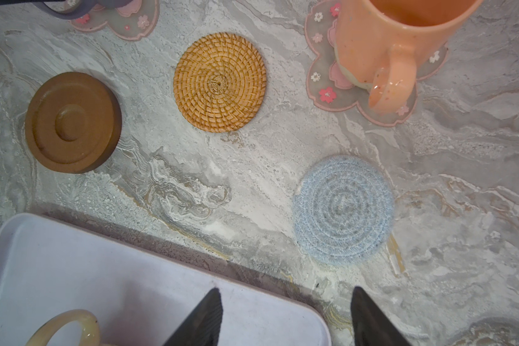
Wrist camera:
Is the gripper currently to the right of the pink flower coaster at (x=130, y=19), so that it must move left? yes
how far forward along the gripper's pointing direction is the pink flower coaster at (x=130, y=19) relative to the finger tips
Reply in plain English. The forward offset of the pink flower coaster at (x=130, y=19) from the gripper's fingertips along the gripper's axis is 242 millimetres.
